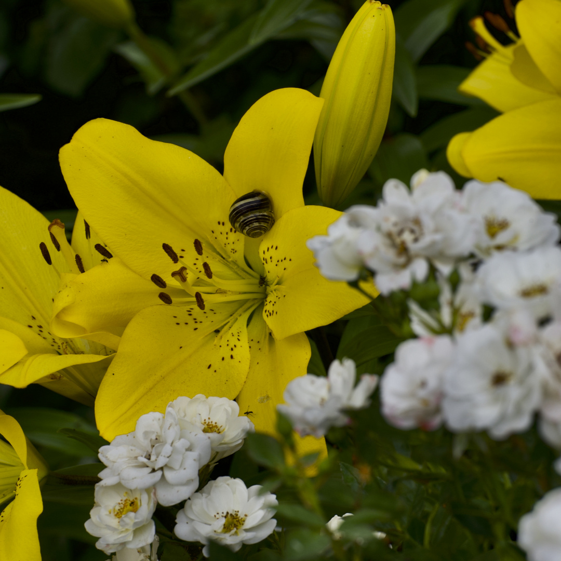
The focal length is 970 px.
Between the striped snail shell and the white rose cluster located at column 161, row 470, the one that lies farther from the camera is the striped snail shell.
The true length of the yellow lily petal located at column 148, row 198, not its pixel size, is 9.4 cm.
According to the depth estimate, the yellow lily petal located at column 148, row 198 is 42.6 cm from the camera.
